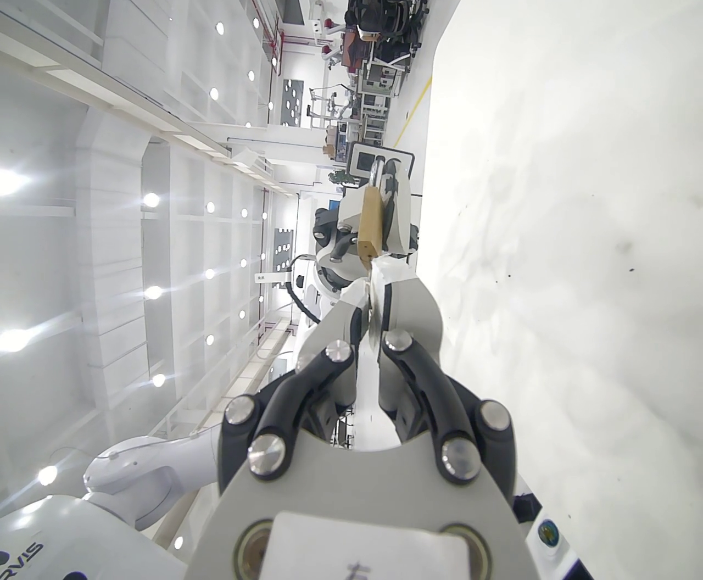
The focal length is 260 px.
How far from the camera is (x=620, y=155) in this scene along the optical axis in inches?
5.63

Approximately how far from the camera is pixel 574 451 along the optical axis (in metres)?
0.158

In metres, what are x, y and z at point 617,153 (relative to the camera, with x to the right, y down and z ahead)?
(0.154, -0.071, 0.146)

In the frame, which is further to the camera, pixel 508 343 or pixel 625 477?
pixel 508 343

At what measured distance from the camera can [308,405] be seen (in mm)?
71

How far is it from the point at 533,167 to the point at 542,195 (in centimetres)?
3.1

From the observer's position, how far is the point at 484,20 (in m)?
0.318

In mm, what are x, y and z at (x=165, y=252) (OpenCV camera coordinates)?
(-2648, -311, 3563)

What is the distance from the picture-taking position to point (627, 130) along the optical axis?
13.9cm

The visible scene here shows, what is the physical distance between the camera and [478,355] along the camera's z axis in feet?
0.964

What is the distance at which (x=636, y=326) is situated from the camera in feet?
0.423

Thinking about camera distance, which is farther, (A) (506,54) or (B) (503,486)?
(A) (506,54)

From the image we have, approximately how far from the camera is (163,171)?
11.235 ft

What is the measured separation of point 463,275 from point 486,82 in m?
0.237

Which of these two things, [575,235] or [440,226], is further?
[440,226]

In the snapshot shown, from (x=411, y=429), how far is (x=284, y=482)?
4.2 centimetres

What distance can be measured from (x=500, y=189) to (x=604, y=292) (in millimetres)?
158

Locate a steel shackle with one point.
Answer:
(377, 173)
